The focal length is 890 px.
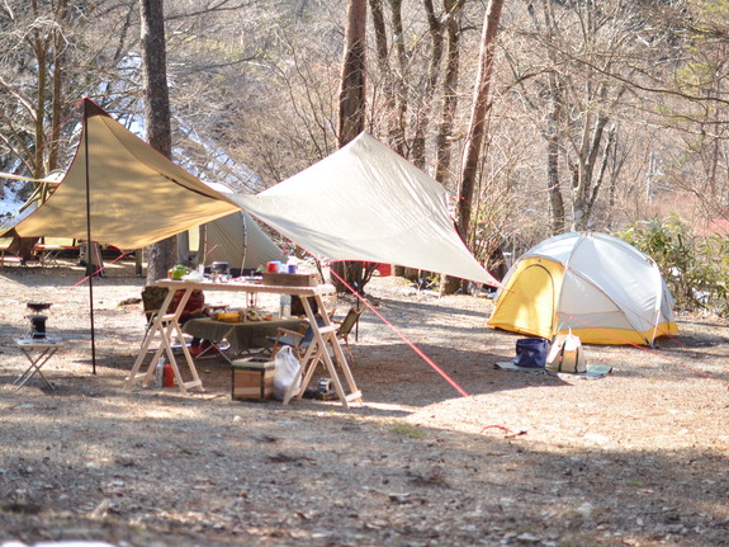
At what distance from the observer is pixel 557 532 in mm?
3915

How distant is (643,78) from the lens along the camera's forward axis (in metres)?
11.5

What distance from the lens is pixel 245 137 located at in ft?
65.7

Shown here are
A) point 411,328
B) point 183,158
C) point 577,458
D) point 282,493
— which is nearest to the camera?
point 282,493

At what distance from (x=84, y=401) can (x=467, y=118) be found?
493 inches

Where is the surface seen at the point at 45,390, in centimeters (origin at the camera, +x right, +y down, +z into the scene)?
(-246, 90, 683)

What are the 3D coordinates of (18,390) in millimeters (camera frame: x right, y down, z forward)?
(-2639, 889, 6748)

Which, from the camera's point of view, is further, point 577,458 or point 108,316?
point 108,316

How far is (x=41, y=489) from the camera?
4.02 m

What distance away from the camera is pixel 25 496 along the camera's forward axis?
386 cm

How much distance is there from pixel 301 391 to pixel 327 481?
2.53 m

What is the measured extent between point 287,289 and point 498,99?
9.51 m

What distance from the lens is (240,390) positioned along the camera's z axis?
22.8ft

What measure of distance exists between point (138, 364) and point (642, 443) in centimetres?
382

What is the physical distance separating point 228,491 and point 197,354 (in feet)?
16.4

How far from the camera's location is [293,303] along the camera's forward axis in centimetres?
884

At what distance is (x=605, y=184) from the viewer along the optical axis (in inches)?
1063

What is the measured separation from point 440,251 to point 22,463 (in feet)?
14.3

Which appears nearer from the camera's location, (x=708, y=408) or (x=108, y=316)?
(x=708, y=408)

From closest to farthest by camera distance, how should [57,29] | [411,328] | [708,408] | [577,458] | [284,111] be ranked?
[577,458]
[708,408]
[411,328]
[57,29]
[284,111]

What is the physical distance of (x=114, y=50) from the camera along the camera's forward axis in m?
22.3

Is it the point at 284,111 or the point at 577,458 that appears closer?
the point at 577,458

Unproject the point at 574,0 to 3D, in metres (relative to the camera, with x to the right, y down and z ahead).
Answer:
(4.85, -6.29, 20.46)
